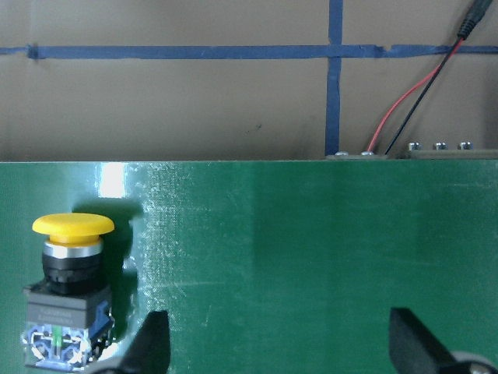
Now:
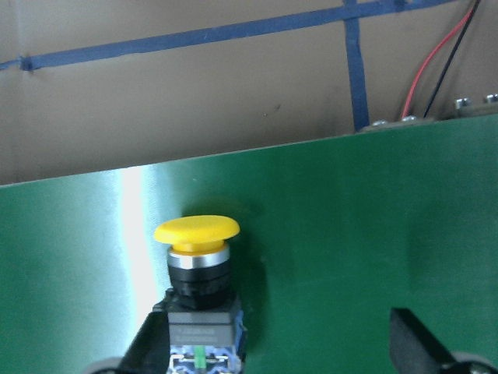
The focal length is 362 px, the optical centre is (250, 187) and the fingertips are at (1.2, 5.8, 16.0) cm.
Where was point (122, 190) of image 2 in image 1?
[101, 182]
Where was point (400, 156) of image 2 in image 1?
[354, 184]
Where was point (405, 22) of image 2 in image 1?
[381, 67]
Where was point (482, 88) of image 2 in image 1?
[442, 135]
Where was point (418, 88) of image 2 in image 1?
[385, 127]
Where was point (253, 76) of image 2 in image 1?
[241, 95]
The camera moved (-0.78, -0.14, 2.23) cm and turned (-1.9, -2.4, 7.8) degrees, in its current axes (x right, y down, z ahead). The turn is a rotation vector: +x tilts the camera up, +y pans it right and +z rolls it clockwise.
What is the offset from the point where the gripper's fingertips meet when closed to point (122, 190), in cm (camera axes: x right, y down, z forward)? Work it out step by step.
Match in image 1: (101, 182)
Lens distortion: small
Corrected for the turn = (101, 182) rotated by (1.9, 2.4, -7.8) degrees = (118, 189)
Shift in x = 118 - 122 = -4 px, too small to triangulate
Depth: about 19.3 cm
Right of the camera = (x - centre x) * depth / focal length = (122 - 250) * 19.3 / 362 = -6.8 cm
Down from the camera = (y - centre y) * depth / focal length = (190 - 187) * 19.3 / 362 = 0.2 cm
Offset = (right, down, depth) - fingertips = (-6.8, 0.2, 19.3) - (1.2, 5.8, 16.0) = (-8.0, -5.6, 3.3) cm
If I closed now, would that point be between the fingertips? no
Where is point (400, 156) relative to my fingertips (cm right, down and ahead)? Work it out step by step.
Match in image 1: (354, 184)
Lens distortion: small
Corrected for the turn = (354, 184) rotated by (1.9, 2.4, -7.8) degrees = (369, 157)
Shift in x = 369 - 400 = -31 px
Pixels from centre = 369 - 250 = 119 px
Depth = (focal length * move right - pixels from centre * move ahead) / shift = (362 * (-0.78) - 119 * 2.23) / (-31) = (-282.36 - 265.37) / (-31) = -547.73 / (-31) = 17.7 cm
Right of the camera = (x - centre x) * depth / focal length = (400 - 250) * 17.7 / 362 = 7.3 cm
Down from the camera = (y - centre y) * depth / focal length = (156 - 187) * 17.7 / 362 = -1.5 cm
Offset = (right, down, depth) - fingertips = (7.3, -1.5, 17.7) - (1.2, 5.8, 16.0) = (6.1, -7.3, 1.7) cm
If I closed now, would that point be between the fingertips? no
